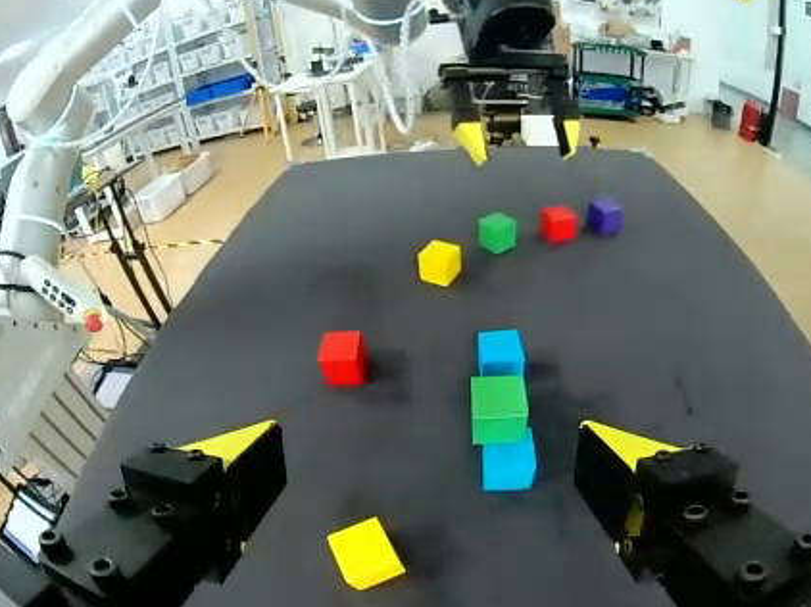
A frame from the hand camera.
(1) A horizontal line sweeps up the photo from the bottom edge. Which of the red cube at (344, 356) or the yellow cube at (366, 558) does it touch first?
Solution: The yellow cube
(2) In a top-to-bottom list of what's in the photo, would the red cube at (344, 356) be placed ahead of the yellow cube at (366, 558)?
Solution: Yes
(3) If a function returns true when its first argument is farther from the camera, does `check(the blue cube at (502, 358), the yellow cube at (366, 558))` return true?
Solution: Yes
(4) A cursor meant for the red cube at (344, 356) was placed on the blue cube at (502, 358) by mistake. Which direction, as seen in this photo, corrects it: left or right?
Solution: Left
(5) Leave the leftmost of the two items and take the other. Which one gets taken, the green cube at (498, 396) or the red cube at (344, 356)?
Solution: The green cube
